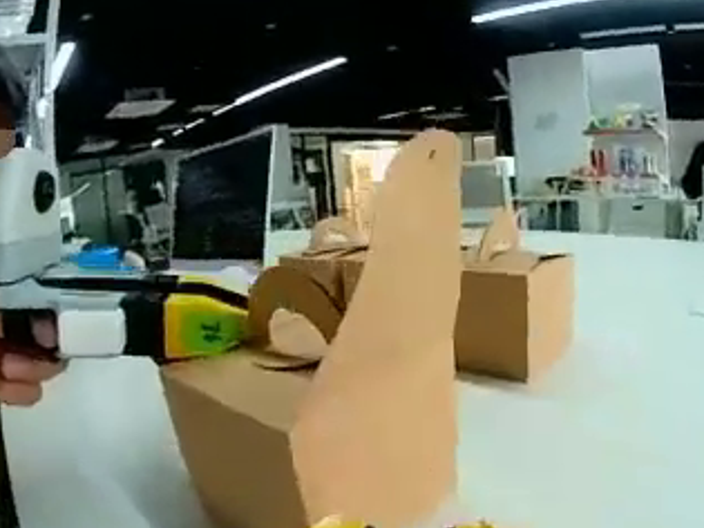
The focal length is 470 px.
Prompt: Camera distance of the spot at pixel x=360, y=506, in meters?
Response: 0.16

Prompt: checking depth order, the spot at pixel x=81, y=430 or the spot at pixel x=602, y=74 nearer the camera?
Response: spot at pixel x=81, y=430

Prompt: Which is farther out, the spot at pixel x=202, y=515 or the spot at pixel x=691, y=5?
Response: spot at pixel x=691, y=5

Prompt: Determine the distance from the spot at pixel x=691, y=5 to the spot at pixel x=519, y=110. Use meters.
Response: 2.38

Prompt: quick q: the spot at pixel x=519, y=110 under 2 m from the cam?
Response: no

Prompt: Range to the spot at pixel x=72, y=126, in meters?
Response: 5.14

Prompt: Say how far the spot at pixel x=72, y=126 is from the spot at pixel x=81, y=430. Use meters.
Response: 6.23

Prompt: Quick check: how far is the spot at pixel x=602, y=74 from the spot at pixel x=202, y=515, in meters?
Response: 4.45

